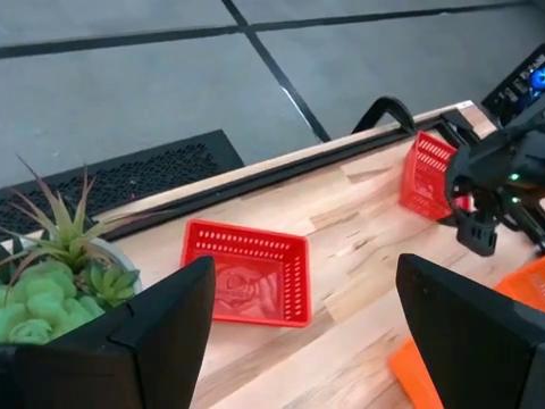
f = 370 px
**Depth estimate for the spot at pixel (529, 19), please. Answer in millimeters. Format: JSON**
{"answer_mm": 4018}

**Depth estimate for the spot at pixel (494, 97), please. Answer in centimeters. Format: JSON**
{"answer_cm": 274.8}

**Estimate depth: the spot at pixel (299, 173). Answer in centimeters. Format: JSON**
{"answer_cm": 61.1}

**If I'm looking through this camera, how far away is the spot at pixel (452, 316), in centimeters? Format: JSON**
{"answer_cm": 7.8}

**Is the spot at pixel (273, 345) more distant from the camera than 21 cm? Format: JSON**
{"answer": true}

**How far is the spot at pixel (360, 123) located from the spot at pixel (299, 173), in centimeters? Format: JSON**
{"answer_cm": 25.9}

